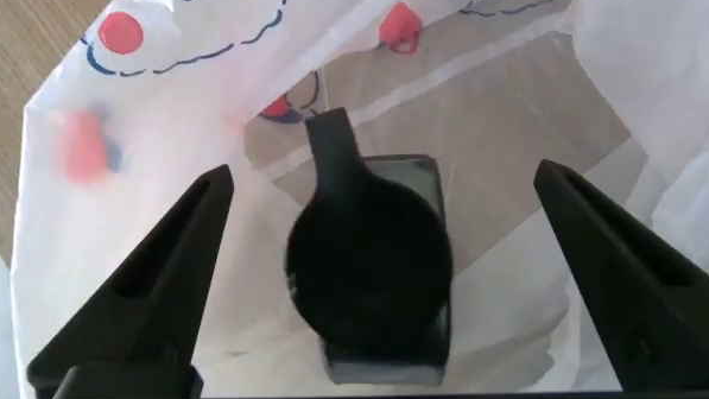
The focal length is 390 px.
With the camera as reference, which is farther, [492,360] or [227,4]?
[492,360]

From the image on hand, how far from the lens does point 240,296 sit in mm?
182

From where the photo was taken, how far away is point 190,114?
5.67 inches

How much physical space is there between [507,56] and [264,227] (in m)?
0.15

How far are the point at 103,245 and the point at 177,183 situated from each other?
0.115 ft

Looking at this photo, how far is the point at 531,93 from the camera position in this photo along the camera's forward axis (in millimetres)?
190

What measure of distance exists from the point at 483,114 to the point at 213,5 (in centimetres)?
13.5

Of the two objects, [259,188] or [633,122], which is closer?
[633,122]

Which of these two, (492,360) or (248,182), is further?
(248,182)

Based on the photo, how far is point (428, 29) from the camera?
202mm

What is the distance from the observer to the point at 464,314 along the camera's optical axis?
171mm

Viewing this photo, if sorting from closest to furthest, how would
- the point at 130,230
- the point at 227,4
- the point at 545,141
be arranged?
the point at 227,4, the point at 130,230, the point at 545,141

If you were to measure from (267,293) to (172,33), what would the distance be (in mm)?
119

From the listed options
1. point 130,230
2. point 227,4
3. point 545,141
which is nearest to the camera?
point 227,4

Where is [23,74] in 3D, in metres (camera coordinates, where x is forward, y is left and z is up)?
(0.242, 0.212, 0.080)

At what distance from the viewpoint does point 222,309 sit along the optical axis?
17.9cm

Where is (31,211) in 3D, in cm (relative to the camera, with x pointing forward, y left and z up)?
(11.7, 10.0, -0.4)

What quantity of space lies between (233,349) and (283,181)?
8.5 cm

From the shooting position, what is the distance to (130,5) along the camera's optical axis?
0.348 ft

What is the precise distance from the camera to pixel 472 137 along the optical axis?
195mm

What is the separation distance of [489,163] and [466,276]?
2.21 inches

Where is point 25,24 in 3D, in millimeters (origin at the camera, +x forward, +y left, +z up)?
(251, 217, 116)

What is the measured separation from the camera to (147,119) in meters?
0.13
